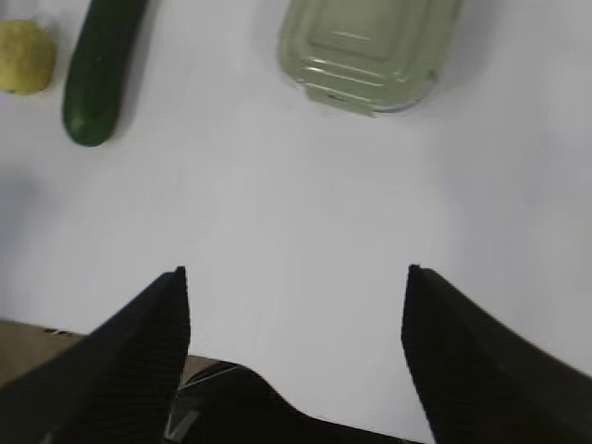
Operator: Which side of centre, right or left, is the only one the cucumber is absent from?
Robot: right
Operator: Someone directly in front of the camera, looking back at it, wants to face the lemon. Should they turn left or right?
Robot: right
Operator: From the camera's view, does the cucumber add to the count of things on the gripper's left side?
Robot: yes
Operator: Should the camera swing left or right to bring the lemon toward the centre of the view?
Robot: left
